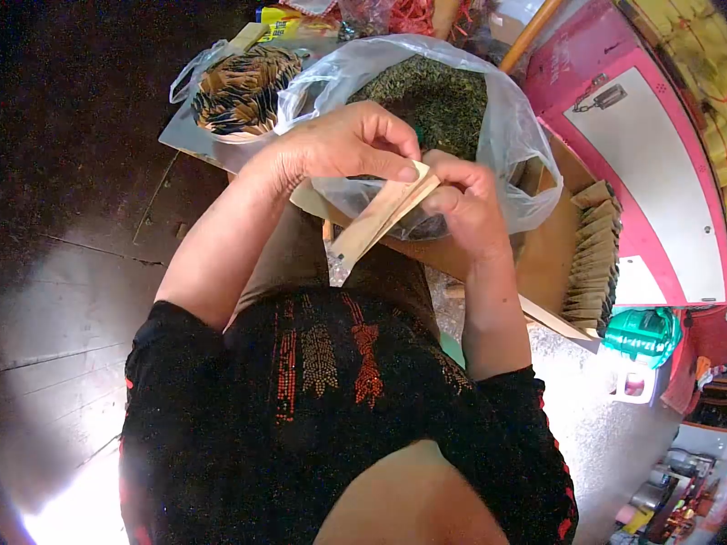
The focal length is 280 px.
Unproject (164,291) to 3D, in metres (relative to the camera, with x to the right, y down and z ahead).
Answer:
(-0.186, 0.018, 0.211)

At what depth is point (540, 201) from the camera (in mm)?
298

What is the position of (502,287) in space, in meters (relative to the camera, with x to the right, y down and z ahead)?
(0.147, 0.016, 0.269)

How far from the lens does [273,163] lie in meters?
0.193

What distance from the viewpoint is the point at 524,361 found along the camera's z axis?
299 mm

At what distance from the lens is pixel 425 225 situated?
1.259 ft

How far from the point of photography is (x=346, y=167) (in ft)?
0.647

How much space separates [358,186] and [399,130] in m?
0.138

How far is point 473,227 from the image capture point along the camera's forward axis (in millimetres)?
230

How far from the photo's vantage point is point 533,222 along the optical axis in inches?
12.62

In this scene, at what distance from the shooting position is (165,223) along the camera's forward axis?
0.484 metres

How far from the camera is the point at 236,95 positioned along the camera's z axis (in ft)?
0.938

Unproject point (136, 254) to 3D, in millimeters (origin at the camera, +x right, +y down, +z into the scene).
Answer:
(-474, -35, 434)
